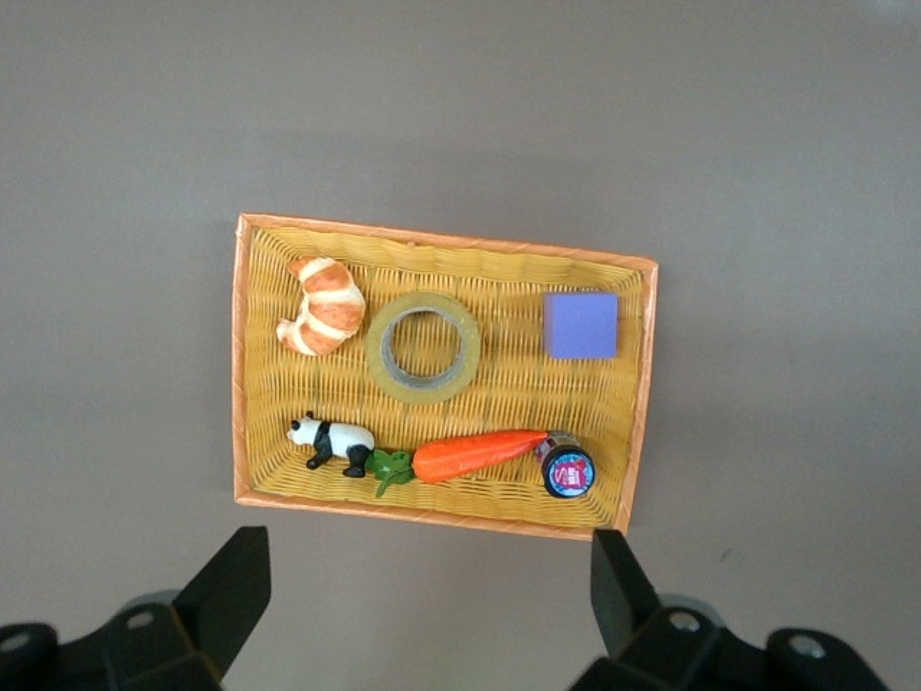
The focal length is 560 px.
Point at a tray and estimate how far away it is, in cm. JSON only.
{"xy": [504, 398], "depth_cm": 59.6}
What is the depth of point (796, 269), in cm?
58.3
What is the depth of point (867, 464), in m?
0.615
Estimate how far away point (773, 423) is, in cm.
60.7
